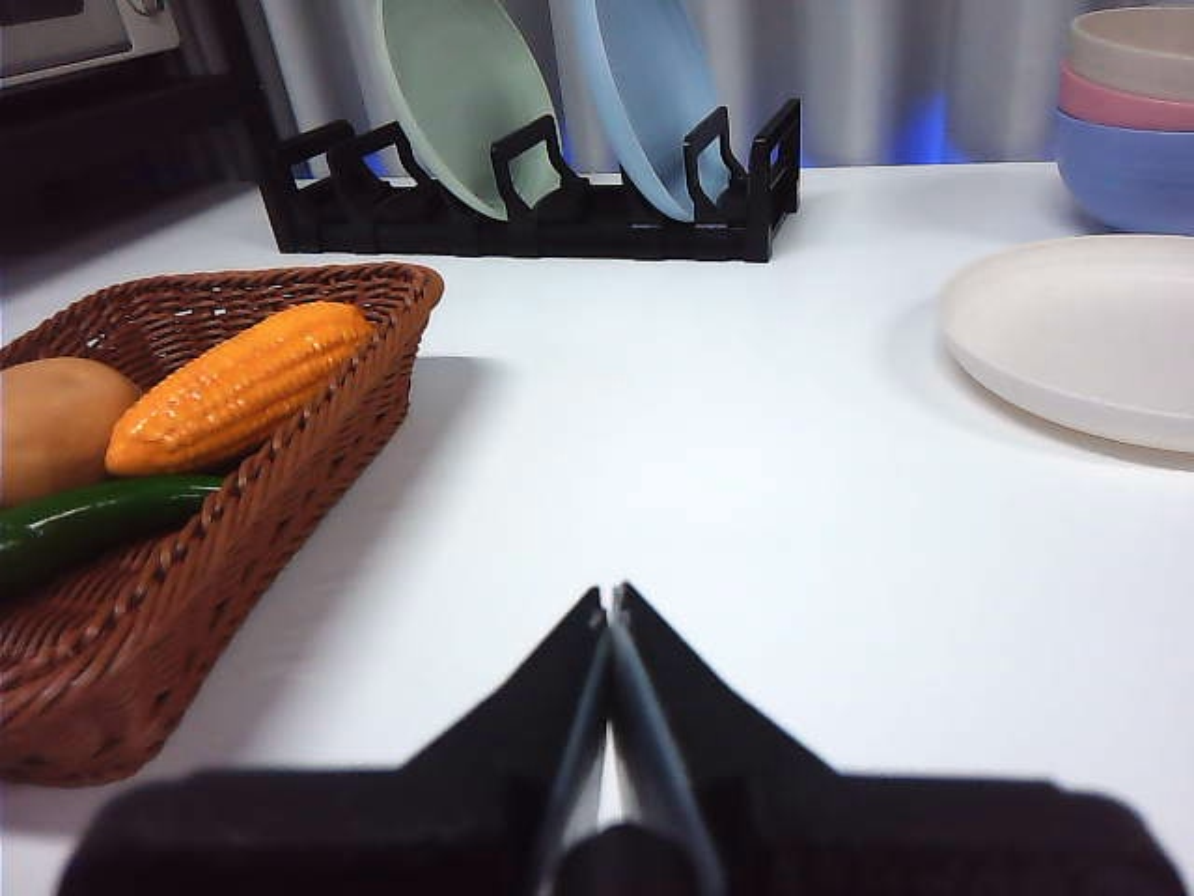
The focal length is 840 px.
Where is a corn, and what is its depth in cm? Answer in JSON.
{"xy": [226, 400], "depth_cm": 33.2}
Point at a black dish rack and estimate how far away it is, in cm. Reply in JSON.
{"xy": [346, 213], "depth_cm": 64.7}
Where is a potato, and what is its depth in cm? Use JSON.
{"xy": [60, 402], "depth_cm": 31.4}
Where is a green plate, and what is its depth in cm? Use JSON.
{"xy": [467, 84], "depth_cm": 61.7}
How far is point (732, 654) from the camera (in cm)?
26.0
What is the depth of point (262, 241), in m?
0.704
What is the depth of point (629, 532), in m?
0.316
